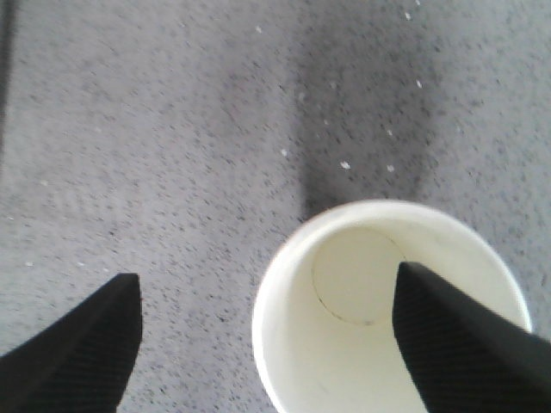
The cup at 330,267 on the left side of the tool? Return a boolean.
False
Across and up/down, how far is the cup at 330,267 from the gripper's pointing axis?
40 mm right, 69 mm down
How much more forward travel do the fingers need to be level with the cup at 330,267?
123 mm
